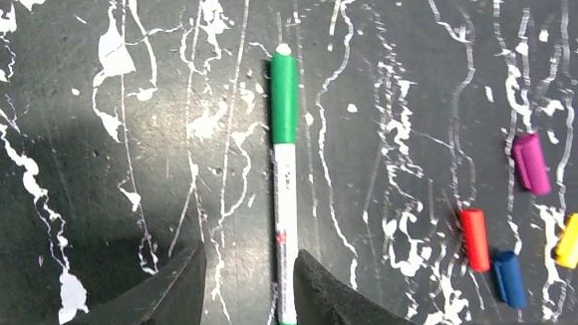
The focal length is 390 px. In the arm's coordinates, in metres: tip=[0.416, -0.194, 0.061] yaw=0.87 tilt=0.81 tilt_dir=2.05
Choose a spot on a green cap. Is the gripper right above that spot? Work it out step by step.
Green cap: at (284, 76)
Spot straight below the gripper: (213, 232)
Gap right in the picture ≈ 0.031 m
Gap up in the picture ≈ 0.075 m
Picture right, in the arm's axes = (cos(yaw), sin(yaw)) = (cos(0.87), sin(0.87)) = (0.645, 0.764)
Picture up, in the arm's axes = (-sin(yaw), cos(yaw)) = (-0.764, 0.645)
Move = gap right × picture right + gap up × picture up = 0.031 × (0.645, 0.764) + 0.075 × (-0.764, 0.645) = (-0.037, 0.072) m
New position = tip + move = (0.416, -0.194) + (-0.037, 0.072) = (0.379, -0.122) m
Length of the move = √((-0.037)² + 0.072²) = 0.081 m
Lined up (within 0.02 m)? 0.081 ≥ 0.02, so no
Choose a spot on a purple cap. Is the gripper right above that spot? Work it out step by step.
Purple cap: at (528, 151)
Spot straight below the gripper: (213, 232)
Gap right in the picture ≈ 0.206 m
Gap up in the picture ≈ 0.041 m
Picture right, in the arm's axes = (cos(yaw), sin(yaw)) = (cos(0.87), sin(0.87)) = (0.645, 0.764)
Picture up, in the arm's axes = (-sin(yaw), cos(yaw)) = (-0.764, 0.645)
Move = gap right × picture right + gap up × picture up = 0.206 × (0.645, 0.764) + 0.041 × (-0.764, 0.645) = (0.102, 0.184) m
New position = tip + move = (0.416, -0.194) + (0.102, 0.184) = (0.518, -0.010) m
Length of the move = √(0.102² + 0.184²) = 0.210 m
Lined up (within 0.02 m)? 0.210 ≥ 0.02, so no
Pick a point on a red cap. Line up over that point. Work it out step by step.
Red cap: at (472, 218)
Spot straight below the gripper: (213, 232)
Gap right in the picture ≈ 0.160 m
Gap up in the picture ≈ -0.001 m
Picture right, in the arm's axes = (cos(yaw), sin(yaw)) = (cos(0.87), sin(0.87)) = (0.645, 0.764)
Picture up, in the arm's axes = (-sin(yaw), cos(yaw)) = (-0.764, 0.645)
Move = gap right × picture right + gap up × picture up = 0.160 × (0.645, 0.764) + (-0.001) × (-0.764, 0.645) = (0.104, 0.122) m
New position = tip + move = (0.416, -0.194) + (0.104, 0.122) = (0.520, -0.072) m
Length of the move = √(0.104² + 0.122²) = 0.160 m
Lined up to begin with (within 0.02 m)? 0.160 ≥ 0.02, so no
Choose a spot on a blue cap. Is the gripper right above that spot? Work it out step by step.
Blue cap: at (505, 262)
Spot straight below the gripper: (213, 232)
Gap right in the picture ≈ 0.196 m
Gap up in the picture ≈ -0.032 m
Picture right, in the arm's axes = (cos(yaw), sin(yaw)) = (cos(0.87), sin(0.87)) = (0.645, 0.764)
Picture up, in the arm's axes = (-sin(yaw), cos(yaw)) = (-0.764, 0.645)
Move = gap right × picture right + gap up × picture up = 0.196 × (0.645, 0.764) + (-0.032) × (-0.764, 0.645) = (0.151, 0.129) m
New position = tip + move = (0.416, -0.194) + (0.151, 0.129) = (0.567, -0.065) m
Length of the move = √(0.151² + 0.129²) = 0.199 m
Lined up (within 0.02 m)? 0.199 ≥ 0.02, so no
